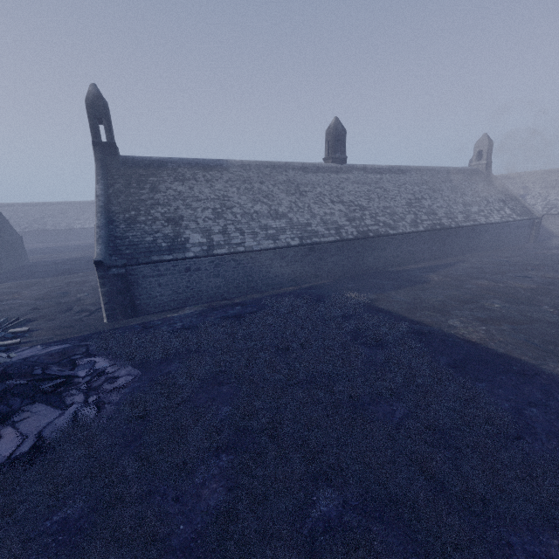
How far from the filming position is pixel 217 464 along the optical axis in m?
6.05

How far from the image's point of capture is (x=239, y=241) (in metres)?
17.4

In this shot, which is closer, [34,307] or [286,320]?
[286,320]

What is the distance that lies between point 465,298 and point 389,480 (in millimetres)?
13623

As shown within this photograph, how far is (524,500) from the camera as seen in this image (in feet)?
15.9

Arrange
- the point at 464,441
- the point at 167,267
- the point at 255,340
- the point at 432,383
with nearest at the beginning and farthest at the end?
the point at 464,441 → the point at 432,383 → the point at 255,340 → the point at 167,267

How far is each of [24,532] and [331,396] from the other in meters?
6.36

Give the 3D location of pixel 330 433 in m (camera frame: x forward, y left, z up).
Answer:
(6.36, -1.16, -3.51)

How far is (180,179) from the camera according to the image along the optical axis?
1903 cm

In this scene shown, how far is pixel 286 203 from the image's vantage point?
68.2 ft

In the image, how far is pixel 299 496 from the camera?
4945 millimetres

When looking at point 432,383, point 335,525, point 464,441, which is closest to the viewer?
point 335,525

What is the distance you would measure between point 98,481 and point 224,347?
5.08m

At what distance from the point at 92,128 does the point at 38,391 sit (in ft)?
53.0

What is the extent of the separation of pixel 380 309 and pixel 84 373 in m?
12.9

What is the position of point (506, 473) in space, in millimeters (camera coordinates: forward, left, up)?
(5047, -4093, -3509)

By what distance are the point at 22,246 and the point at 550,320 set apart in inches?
1935

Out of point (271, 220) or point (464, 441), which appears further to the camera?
point (271, 220)

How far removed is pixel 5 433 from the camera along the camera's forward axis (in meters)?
6.73

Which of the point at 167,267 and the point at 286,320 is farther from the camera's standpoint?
the point at 167,267

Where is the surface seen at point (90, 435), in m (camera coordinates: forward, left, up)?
(6.54, 4.42, -3.65)

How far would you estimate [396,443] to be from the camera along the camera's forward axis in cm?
603

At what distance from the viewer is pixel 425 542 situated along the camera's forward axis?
449cm
